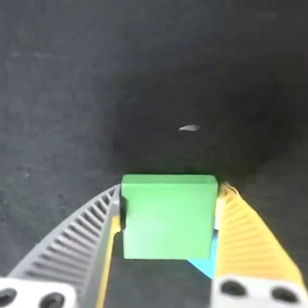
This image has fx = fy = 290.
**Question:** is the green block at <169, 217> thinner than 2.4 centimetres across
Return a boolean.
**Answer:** false

